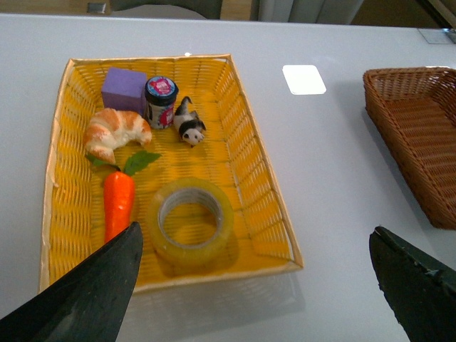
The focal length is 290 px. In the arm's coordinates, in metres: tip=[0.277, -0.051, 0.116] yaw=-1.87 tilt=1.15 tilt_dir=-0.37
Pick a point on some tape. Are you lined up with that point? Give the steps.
Tape: pixel (186, 190)
Where the gripper would land, going straight down: (189, 333)
Error right in the image ≈ -0.023 m
Error up in the image ≈ 0.159 m
Image right, in the arm's axes = (cos(yaw), sin(yaw)) = (cos(-1.87), sin(-1.87)) = (-0.295, -0.956)
Image up, in the arm's axes = (-sin(yaw), cos(yaw)) = (0.956, -0.295)
Move = error right × image right + error up × image up = -0.023 × (-0.295, -0.956) + 0.159 × (0.956, -0.295) = (0.159, -0.025) m
Target = tip + move = (0.277, -0.051) + (0.159, -0.025) = (0.436, -0.076) m
Distance to move = √(0.159² + (-0.025)²) = 0.161 m
Lined up (within 0.02 m)? 0.161 ≥ 0.02, so no
